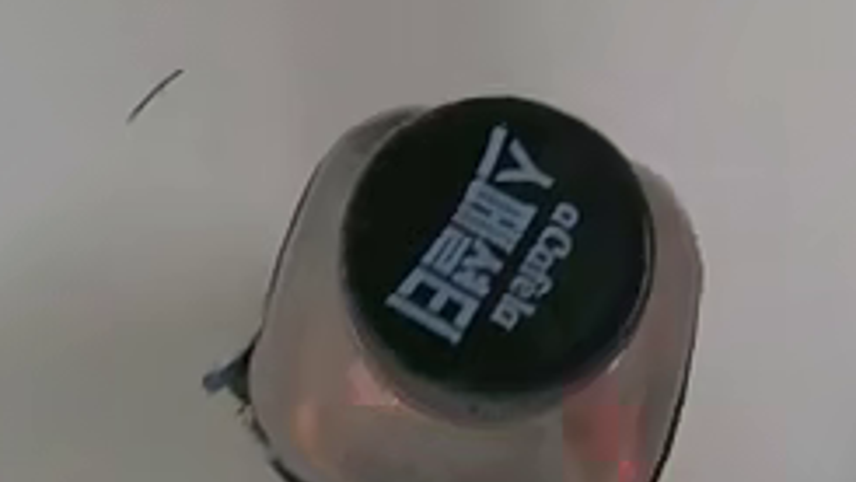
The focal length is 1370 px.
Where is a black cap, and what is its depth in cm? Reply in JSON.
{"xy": [497, 218], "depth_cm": 16.3}
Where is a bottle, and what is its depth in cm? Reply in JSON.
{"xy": [459, 375], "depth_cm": 15.8}
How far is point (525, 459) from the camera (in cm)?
18.3
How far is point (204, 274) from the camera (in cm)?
32.0
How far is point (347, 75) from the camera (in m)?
0.336
